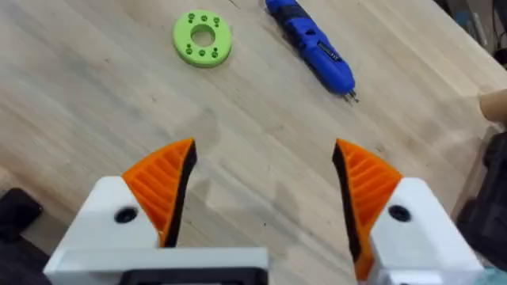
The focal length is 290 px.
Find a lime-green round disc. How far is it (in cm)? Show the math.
Pixel: (200, 20)
Opposite edges: (173, 38), (231, 38)
Span in pixels = 231 - 173 = 58 px
Physical span ~ 8.8 cm
Distance from the camera = focal length * physical span / span in pixels = 290 * 8.8 / 58 = 44.0 cm
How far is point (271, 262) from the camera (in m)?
0.434
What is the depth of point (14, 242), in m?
0.351
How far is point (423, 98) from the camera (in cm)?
54.7
